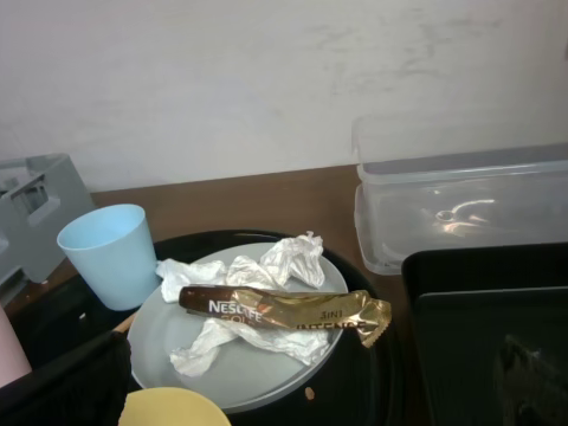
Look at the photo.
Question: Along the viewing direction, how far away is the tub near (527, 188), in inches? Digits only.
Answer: 12.5

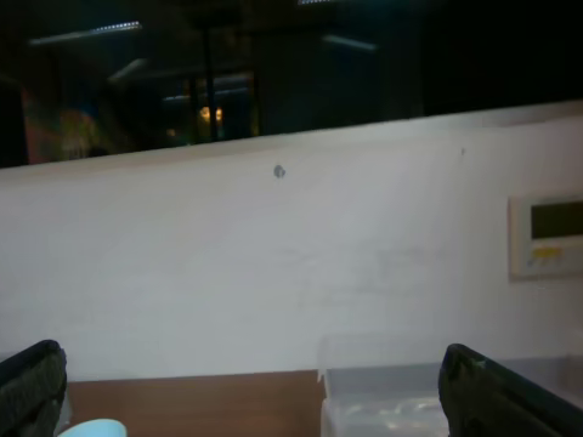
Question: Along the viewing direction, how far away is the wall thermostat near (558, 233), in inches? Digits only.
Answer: 24.3

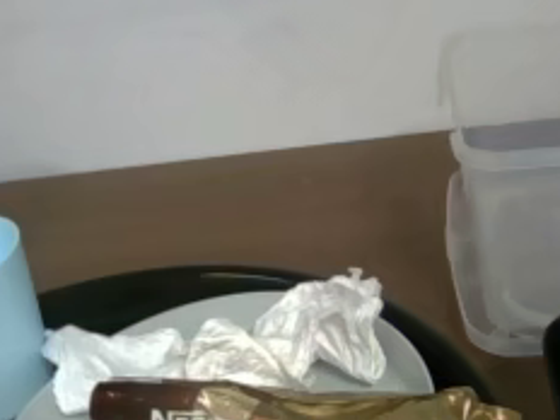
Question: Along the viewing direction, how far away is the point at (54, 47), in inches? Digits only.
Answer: 24.3

